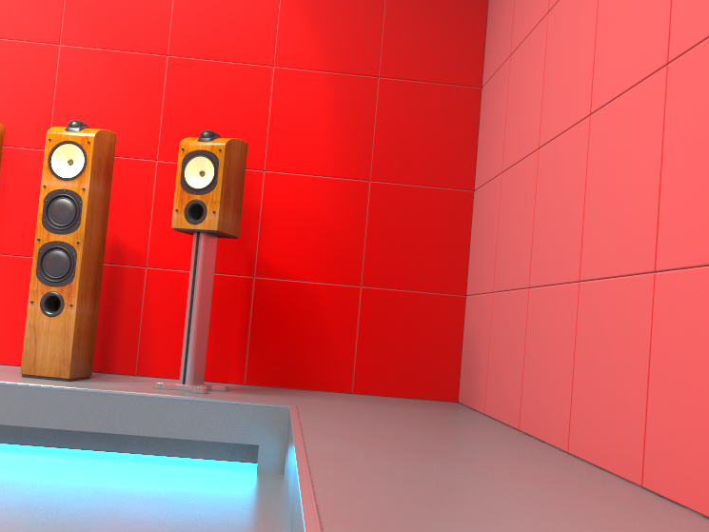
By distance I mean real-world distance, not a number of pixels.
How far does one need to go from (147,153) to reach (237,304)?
0.82 metres

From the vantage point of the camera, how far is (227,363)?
3872 millimetres

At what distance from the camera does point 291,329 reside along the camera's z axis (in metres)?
3.91

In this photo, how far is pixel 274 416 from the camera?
310 cm

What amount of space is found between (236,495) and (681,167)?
1633 mm

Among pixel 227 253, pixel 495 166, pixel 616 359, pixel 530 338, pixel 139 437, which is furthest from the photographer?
pixel 227 253

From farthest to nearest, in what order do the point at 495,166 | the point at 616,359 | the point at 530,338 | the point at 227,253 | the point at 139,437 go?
the point at 227,253, the point at 495,166, the point at 139,437, the point at 530,338, the point at 616,359

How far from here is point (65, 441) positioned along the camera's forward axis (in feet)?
10.5

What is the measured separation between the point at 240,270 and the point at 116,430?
1089mm

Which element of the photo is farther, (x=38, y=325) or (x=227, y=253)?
(x=227, y=253)

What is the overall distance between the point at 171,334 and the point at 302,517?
8.49 feet

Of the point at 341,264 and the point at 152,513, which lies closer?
the point at 152,513

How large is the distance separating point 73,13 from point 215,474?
90.1 inches

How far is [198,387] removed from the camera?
3.27m

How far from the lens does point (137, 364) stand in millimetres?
3833

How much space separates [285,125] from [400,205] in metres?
0.66

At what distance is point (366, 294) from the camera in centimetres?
395

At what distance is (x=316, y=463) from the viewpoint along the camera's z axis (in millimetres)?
1887

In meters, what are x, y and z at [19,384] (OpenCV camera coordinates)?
(-1.21, 0.43, 3.02)

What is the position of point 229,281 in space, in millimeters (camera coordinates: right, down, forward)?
(-579, 71, 3896)

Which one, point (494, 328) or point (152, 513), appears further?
point (494, 328)

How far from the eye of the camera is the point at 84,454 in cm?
312

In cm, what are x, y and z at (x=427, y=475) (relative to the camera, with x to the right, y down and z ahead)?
(16, 46, 187)
